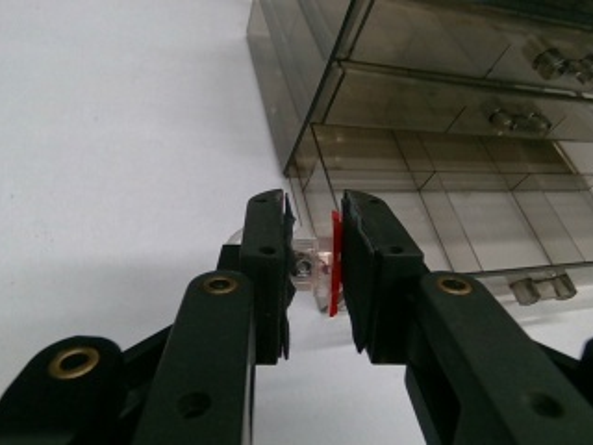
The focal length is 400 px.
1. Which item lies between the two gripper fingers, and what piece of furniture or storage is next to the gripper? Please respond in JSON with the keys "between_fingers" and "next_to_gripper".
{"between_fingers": "small clear and red item", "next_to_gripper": "translucent plastic drawer unit"}
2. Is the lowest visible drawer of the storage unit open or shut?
The lowest visible drawer is open.
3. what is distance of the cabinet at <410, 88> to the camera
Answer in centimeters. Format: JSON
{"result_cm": 18.5}
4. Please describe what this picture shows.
The picture shows a black two-fingered gripper with a small clear and red item between its fingers, beside a translucent plastic drawer unit on a white surface.
